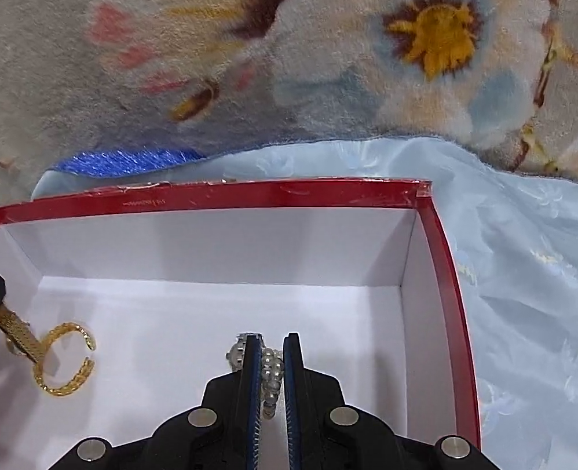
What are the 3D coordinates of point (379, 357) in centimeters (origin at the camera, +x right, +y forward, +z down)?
(5.5, 20.3, 7.3)

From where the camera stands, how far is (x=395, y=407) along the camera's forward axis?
0.180m

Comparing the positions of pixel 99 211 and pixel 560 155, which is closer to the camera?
pixel 99 211

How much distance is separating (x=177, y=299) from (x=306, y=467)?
20.4 centimetres

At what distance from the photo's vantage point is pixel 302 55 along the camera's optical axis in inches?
9.42

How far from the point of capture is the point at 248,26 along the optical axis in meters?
0.221

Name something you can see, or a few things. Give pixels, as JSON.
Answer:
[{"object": "pearl-and-silver bracelet", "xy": [271, 380]}]

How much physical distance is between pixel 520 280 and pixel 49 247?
355 millimetres

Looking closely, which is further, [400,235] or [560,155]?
[560,155]

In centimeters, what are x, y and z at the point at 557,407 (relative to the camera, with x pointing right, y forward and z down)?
(17.8, 16.6, 10.7)

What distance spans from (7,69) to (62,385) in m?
0.289

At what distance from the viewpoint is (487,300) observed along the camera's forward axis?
0.216m

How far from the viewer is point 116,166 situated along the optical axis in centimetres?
31.4

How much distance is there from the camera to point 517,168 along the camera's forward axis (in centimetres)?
28.8

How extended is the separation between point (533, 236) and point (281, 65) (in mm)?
219

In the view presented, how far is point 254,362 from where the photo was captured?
0.102 metres

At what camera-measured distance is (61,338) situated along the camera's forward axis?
233mm

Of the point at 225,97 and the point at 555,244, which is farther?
the point at 225,97
